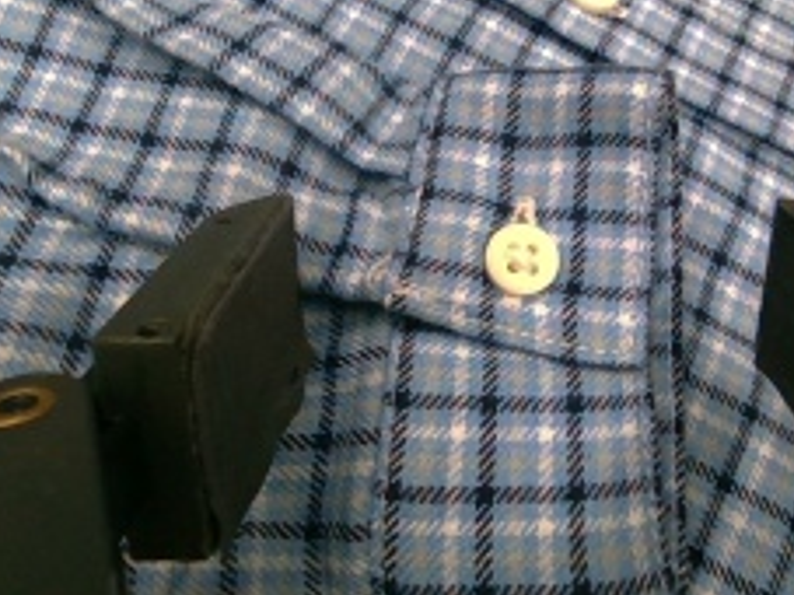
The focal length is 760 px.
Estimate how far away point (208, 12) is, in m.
0.118
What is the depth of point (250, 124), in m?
0.110
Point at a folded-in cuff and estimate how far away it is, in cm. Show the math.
Location: (540, 225)
Edge pixels: (514, 344), (551, 73)
Apparent size = √((551 − 514)² + (344 − 73)²) = 274 px
Real size ≈ 4.0 cm
Distance = focal length × real size ÷ apparent size = 760 × 4.0 ÷ 274 = 11.1 cm
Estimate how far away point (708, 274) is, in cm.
11.7
